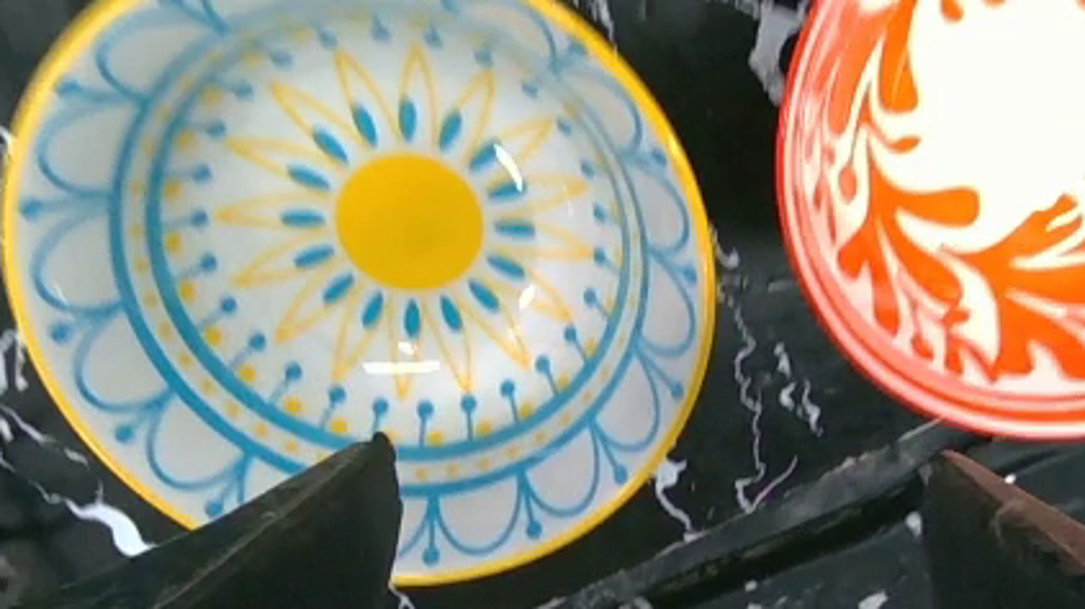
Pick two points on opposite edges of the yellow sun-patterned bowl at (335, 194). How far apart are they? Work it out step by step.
Real size ≈ 11.8 cm
Edges: (14, 152), (707, 340)
Apparent size = √((707 − 14)² + (340 − 152)²) = 718 px
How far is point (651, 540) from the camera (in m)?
0.270
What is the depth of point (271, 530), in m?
0.104
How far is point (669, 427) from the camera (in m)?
0.189
